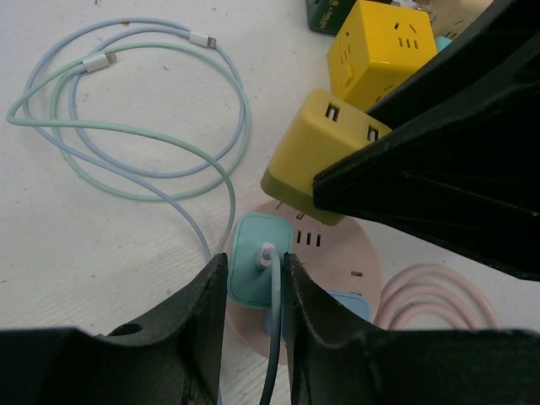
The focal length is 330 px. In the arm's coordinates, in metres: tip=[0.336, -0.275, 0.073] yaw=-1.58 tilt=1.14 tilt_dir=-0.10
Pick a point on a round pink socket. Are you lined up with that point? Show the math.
Round pink socket: at (338, 256)
Spot straight below the gripper: (257, 259)
Offset right in the picture ≈ 0.058 m
Offset up in the picture ≈ 0.009 m
Picture right, in the arm's axes = (cos(yaw), sin(yaw)) = (cos(-1.58), sin(-1.58)) = (-0.009, -1.000)
Picture up, in the arm's axes = (-sin(yaw), cos(yaw)) = (1.000, -0.009)
Move = offset right * picture right + offset up * picture up = 0.058 * (-0.009, -1.000) + 0.009 * (1.000, -0.009) = (0.008, -0.058) m
Target = tip + move = (0.336, -0.275) + (0.008, -0.058) = (0.344, -0.333) m
Distance to move = sqrt(0.008^2 + (-0.058)^2) = 0.059 m
Lined up (within 0.02 m)? 0.059 >= 0.02, so no
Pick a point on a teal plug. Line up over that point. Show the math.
Teal plug: at (250, 280)
Spot straight below the gripper: (257, 259)
Offset right in the picture ≈ -0.004 m
Offset up in the picture ≈ -0.010 m
Picture right, in the arm's axes = (cos(yaw), sin(yaw)) = (cos(-1.58), sin(-1.58)) = (-0.009, -1.000)
Picture up, in the arm's axes = (-sin(yaw), cos(yaw)) = (1.000, -0.009)
Move = offset right * picture right + offset up * picture up = -0.004 * (-0.009, -1.000) + (-0.010) * (1.000, -0.009) = (-0.010, 0.004) m
Target = tip + move = (0.336, -0.275) + (-0.010, 0.004) = (0.326, -0.271) m
Distance to move = sqrt((-0.010)^2 + 0.004^2) = 0.011 m
Lined up before the move (within 0.02 m)? 0.011 < 0.02, so yes
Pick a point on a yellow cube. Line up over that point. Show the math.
Yellow cube: at (383, 42)
Spot straight below the gripper: (257, 259)
Offset right in the picture ≈ 0.087 m
Offset up in the picture ≈ 0.152 m
Picture right, in the arm's axes = (cos(yaw), sin(yaw)) = (cos(-1.58), sin(-1.58)) = (-0.009, -1.000)
Picture up, in the arm's axes = (-sin(yaw), cos(yaw)) = (1.000, -0.009)
Move = offset right * picture right + offset up * picture up = 0.087 * (-0.009, -1.000) + 0.152 * (1.000, -0.009) = (0.151, -0.088) m
Target = tip + move = (0.336, -0.275) + (0.151, -0.088) = (0.487, -0.363) m
Distance to move = sqrt(0.151^2 + (-0.088)^2) = 0.175 m
Lined up before the move (within 0.02 m)? 0.175 >= 0.02, so no
